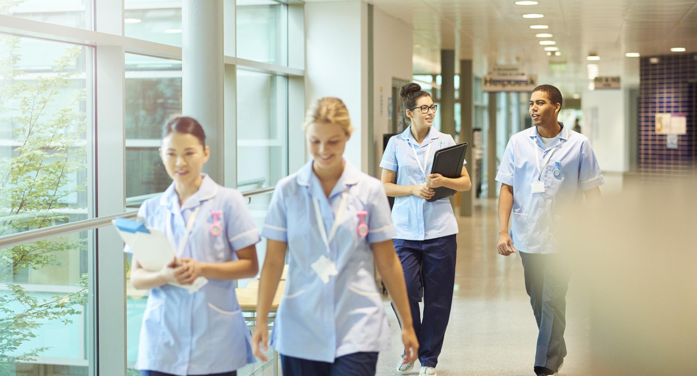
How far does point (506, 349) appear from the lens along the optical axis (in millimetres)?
5191

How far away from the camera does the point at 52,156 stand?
4.00 m

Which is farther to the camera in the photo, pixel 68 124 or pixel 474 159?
pixel 474 159

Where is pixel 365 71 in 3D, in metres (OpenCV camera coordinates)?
(0.17, -1.19, 7.37)

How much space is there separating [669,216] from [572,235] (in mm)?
9662

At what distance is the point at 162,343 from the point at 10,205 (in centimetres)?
179

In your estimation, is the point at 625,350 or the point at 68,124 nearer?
the point at 68,124

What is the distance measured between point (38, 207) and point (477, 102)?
64.5ft

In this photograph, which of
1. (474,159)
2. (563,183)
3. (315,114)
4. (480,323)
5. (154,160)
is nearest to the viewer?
(315,114)

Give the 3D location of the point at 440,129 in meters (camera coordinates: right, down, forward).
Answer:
(1.91, -1.22, 15.05)

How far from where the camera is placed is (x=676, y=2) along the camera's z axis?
26.3 ft

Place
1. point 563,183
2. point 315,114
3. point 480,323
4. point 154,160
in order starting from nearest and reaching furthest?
point 315,114, point 563,183, point 154,160, point 480,323

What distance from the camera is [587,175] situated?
4.12 meters

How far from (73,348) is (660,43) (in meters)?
11.5

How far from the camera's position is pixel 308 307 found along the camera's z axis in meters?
2.31

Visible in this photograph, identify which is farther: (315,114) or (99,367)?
(99,367)

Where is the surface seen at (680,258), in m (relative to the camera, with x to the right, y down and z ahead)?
(4.00, 0.86, 8.72)

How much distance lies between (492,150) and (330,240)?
16.4 m

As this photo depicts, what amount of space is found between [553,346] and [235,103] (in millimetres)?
3352

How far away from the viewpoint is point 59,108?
4055 mm

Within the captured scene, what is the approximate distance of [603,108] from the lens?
30.0 metres

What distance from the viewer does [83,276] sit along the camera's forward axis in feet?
13.9

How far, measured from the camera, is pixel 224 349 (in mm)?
2309
